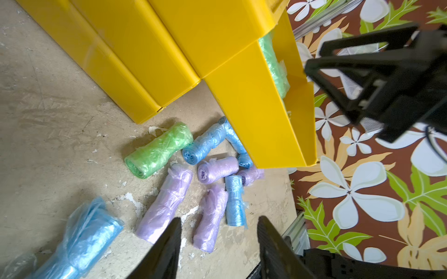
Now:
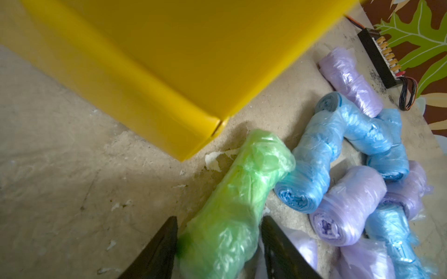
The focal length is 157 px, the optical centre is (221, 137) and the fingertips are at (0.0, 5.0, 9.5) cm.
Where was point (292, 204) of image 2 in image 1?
[189, 160]
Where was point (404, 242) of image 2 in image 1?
[237, 190]
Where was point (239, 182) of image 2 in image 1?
[164, 139]
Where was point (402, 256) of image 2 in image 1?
[235, 196]
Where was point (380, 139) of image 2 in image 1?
[242, 145]
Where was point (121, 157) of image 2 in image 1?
[105, 114]
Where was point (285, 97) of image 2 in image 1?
[201, 111]
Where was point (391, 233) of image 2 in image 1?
[233, 186]
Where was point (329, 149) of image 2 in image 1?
[212, 140]
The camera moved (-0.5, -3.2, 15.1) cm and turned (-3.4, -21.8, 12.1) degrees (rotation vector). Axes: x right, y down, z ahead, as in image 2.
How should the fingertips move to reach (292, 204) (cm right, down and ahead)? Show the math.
Same point in image 1: (189, 160)
Lens distortion: small
With the camera's turn undone = (189, 160) rotated by (3.4, 21.8, -12.1) degrees = (254, 150)
Parallax in y = 150 - 204 = -54 px
Pixels from centre = 150 - 137 = 13 px
Depth = (focal length · move down - pixels from centre · move ahead) / parallax = (157 · (-3.2) - 13 · 15.1) / (-54) = (-502.4 - 196.3) / (-54) = -698.7 / (-54) = 12.9 cm
Right of the camera ≈ 5.9 cm
Down from the camera ≈ 5.2 cm
Offset = (right, down, depth) - fingertips = (5.9, 5.2, 12.9) - (0.0, 5.0, 9.5) = (5.9, 0.2, 3.4) cm
Between the fingers? no
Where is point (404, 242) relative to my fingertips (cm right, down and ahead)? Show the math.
Same point in image 1: (237, 190)
Lens distortion: small
With the camera's turn undone = (237, 190) rotated by (3.4, 21.8, -12.1) degrees = (314, 174)
Parallax in x = 314 - 404 = -90 px
Pixels from centre = 314 - 221 = 93 px
Depth = (focal length · move right - pixels from centre · move ahead) / parallax = (157 · (-0.5) - 93 · 15.1) / (-90) = (-78.5 - 1404.3) / (-90) = -1482.8 / (-90) = 16.5 cm
Right of the camera ≈ 19.3 cm
Down from the camera ≈ 10.5 cm
Offset = (right, down, depth) - fingertips = (19.3, 10.5, 16.5) - (0.0, 5.0, 9.5) = (19.3, 5.5, 7.0) cm
Between the fingers? no
